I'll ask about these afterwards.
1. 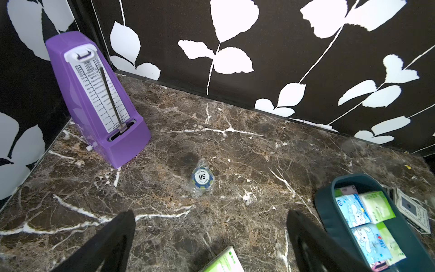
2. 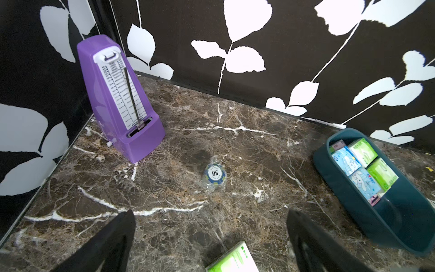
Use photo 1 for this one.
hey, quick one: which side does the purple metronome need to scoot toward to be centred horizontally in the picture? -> right
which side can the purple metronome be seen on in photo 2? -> left
